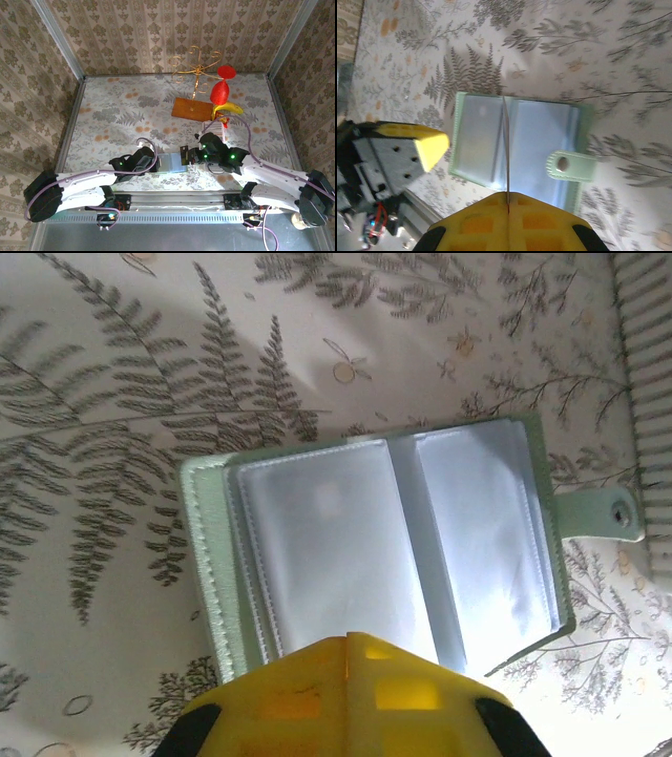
### whats the distance to the white ribbed tray located at column 646, row 357 from the gripper fingers
Use centimetres. Number only.
24.1

